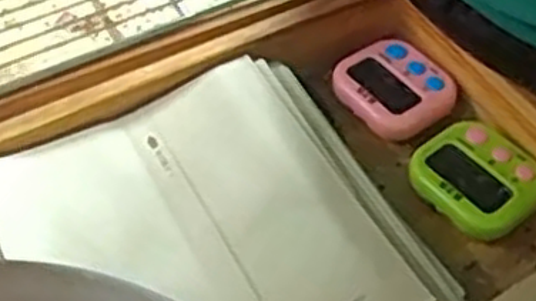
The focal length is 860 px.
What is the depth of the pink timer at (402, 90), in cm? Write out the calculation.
Edge pixels: (356, 51), (434, 126)
Actual size ≈ 6.3 cm
Size in pixels = √((434 − 356)² + (126 − 51)²) = 108 px
Distance = focal length × actual size / size in pixels = 860 × 6.3 / 108 = 50.2 cm
